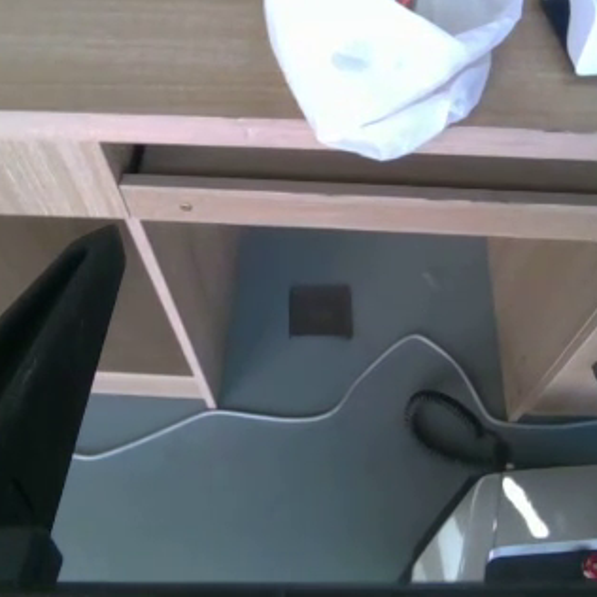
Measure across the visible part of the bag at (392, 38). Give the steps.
Physical span ≈ 15.2 cm
Opposite edges: (271, 38), (503, 38)
Span in pixels = 503 - 271 = 232 px
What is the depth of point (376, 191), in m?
0.51
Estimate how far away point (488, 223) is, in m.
0.53
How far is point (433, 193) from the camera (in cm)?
51.1
